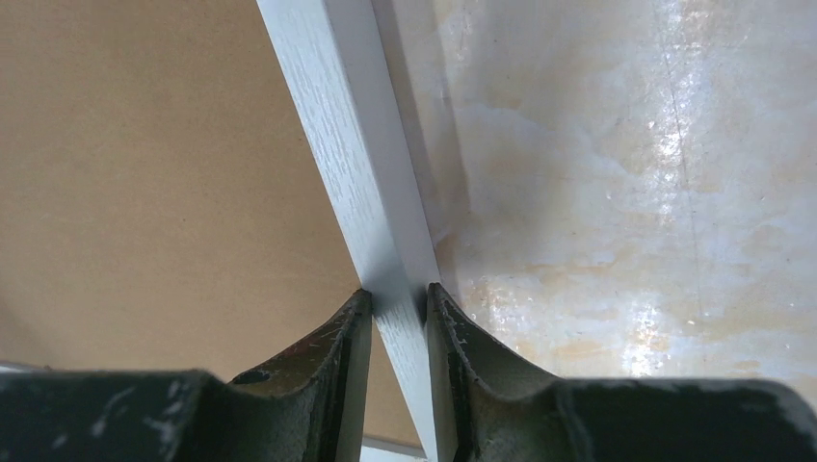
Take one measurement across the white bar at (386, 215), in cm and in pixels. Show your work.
Actual size: about 2.9 cm
Edge pixels: (342, 232), (421, 203)
Size in pixels = sqrt((421 - 342)^2 + (232 - 203)^2) = 84 px
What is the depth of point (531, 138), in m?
0.120
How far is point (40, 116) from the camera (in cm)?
18.7
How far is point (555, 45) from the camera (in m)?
0.105
